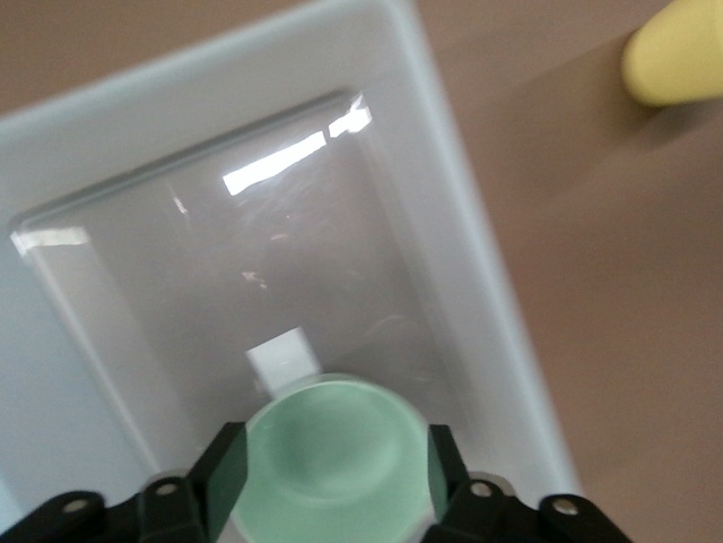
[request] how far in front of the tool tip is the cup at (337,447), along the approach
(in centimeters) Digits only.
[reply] 12.9
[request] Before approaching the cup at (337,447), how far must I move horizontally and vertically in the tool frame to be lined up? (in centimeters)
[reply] left by 0.9, then down by 6.6
